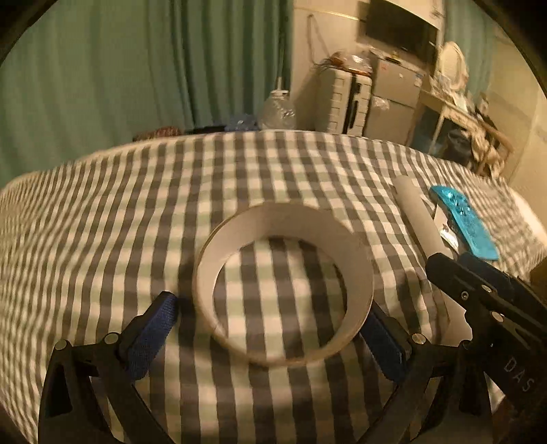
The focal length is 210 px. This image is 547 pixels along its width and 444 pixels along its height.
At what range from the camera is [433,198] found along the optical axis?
5.86 inches

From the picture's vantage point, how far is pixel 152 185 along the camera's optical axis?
0.475 ft

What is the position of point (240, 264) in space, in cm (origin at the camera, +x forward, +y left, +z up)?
(10.9, 1.3, -1.6)

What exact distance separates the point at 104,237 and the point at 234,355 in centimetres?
11.7

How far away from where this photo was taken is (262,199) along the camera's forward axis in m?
0.135

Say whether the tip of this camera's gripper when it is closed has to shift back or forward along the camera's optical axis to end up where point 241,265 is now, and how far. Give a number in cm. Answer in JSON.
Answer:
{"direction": "back", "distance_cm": 2.1}

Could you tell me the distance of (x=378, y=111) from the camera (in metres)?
1.084

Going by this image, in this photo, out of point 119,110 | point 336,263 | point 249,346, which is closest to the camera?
point 249,346

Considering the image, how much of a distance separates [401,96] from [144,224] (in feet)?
5.305

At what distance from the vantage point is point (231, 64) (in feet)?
3.975

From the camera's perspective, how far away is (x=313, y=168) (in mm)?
155

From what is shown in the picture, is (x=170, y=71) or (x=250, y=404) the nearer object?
(x=250, y=404)

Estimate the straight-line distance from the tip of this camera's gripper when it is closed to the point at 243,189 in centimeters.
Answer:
6.7

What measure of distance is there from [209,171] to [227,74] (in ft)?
5.441

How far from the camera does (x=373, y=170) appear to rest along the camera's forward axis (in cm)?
16.1

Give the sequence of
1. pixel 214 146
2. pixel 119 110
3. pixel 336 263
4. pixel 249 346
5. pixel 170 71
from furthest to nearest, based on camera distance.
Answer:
pixel 170 71 → pixel 119 110 → pixel 214 146 → pixel 336 263 → pixel 249 346

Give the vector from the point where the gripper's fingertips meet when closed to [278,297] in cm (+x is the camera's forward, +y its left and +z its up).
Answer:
(-3.2, -0.6, 0.4)

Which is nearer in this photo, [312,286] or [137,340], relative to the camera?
[137,340]

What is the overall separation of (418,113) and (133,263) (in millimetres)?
2070

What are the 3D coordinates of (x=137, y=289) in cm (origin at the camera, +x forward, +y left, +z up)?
(9.7, 7.0, -3.0)

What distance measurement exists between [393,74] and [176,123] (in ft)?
5.404

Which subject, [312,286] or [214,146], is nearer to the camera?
[312,286]

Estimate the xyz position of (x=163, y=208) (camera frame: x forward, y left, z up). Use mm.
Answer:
(132, 70, 17)

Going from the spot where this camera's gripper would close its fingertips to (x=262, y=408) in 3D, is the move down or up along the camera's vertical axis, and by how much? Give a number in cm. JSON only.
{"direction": "down", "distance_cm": 3.9}

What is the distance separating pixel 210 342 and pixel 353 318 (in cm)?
6.5

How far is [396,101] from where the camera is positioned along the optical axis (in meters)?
1.015

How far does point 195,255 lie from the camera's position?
111 millimetres
